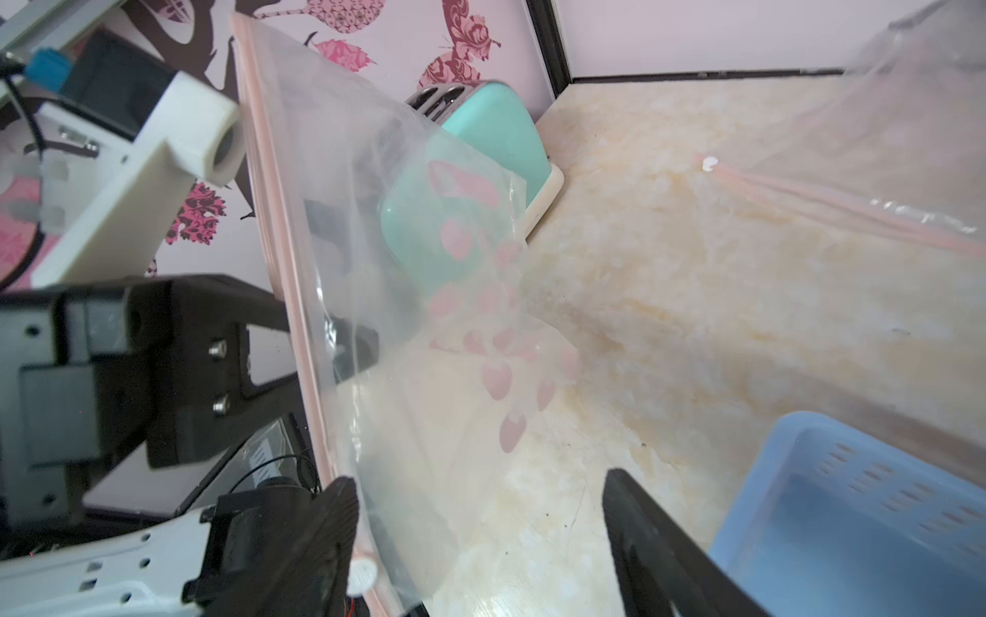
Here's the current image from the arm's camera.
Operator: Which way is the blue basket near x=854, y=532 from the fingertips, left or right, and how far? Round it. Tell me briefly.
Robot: For the blue basket: 0.24 m right.
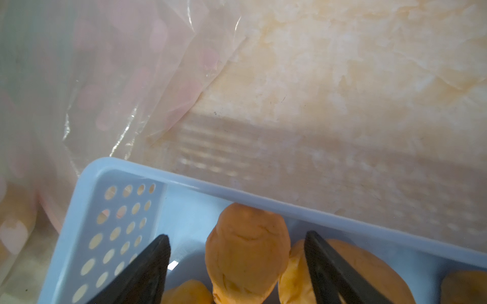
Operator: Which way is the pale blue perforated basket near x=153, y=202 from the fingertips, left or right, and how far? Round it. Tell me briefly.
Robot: For the pale blue perforated basket: 0.08 m left.
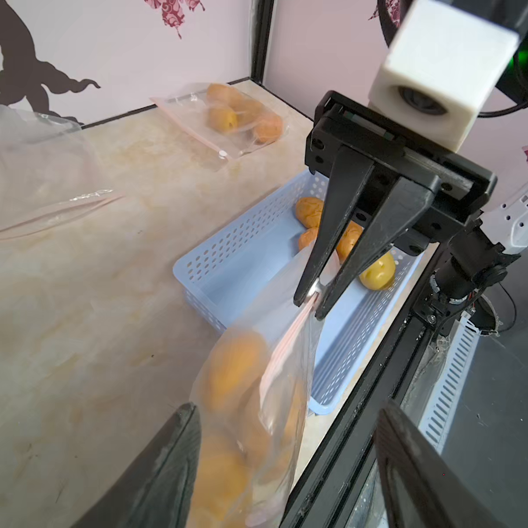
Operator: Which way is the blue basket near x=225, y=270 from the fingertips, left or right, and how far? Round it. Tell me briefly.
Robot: For the blue basket: 0.09 m left.
